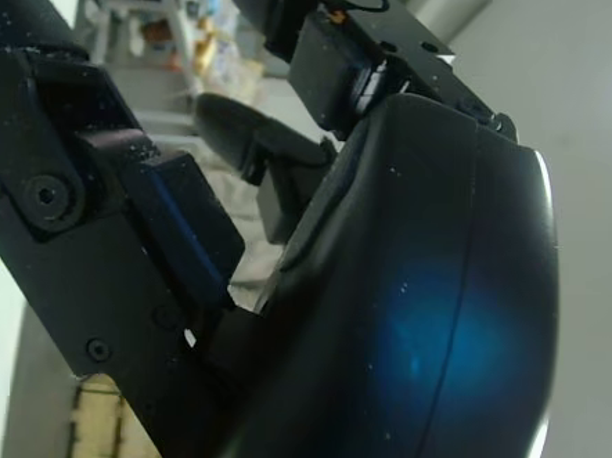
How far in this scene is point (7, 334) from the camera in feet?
1.54

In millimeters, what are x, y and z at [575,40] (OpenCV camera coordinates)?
(1579, -1111, 2518)

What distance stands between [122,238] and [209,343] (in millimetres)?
23

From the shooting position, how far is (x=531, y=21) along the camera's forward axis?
2.86m

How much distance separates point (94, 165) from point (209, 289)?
0.03 m

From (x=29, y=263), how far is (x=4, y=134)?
0.02 metres

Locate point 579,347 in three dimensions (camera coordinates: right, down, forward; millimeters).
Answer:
(1443, 623, 2436)

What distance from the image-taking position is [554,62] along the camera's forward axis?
266.0cm

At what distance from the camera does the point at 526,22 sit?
9.462 feet

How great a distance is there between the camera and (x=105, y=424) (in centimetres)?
298.5

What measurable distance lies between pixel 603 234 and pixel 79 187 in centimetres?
274.9

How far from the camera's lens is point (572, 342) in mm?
2472

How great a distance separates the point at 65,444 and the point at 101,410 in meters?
0.34

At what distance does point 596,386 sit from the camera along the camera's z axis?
2.34 meters

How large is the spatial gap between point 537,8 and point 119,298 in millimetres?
3469

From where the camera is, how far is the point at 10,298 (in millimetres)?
463

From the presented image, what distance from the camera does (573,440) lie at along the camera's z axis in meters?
2.46

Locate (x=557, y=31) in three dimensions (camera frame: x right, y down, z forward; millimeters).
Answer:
(1557, -1233, 2646)
